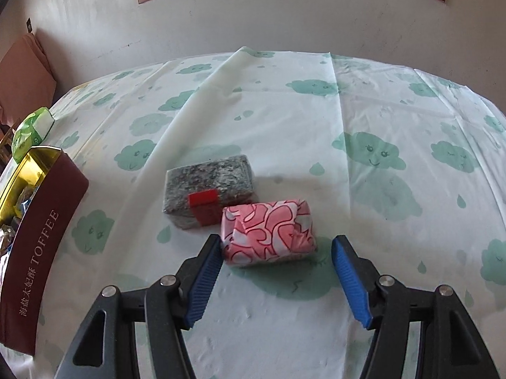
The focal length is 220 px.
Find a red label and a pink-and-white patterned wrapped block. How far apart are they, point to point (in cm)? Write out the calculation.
Red label: pixel (204, 206), depth ≈ 12.0 cm
Pink-and-white patterned wrapped block: pixel (269, 233), depth ≈ 10.7 cm
Gap across the image ≈ 4.0 cm
Depth gap = 12.0 − 10.7 = 1.3 cm
Distance = √(gap across the image² + depth gap²) = √(4.0² + 1.3²) = 4.2 cm
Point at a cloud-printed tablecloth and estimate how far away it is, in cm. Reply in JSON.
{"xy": [386, 212], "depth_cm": 13.8}
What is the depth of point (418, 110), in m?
0.219
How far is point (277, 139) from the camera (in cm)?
18.8
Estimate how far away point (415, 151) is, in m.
0.175
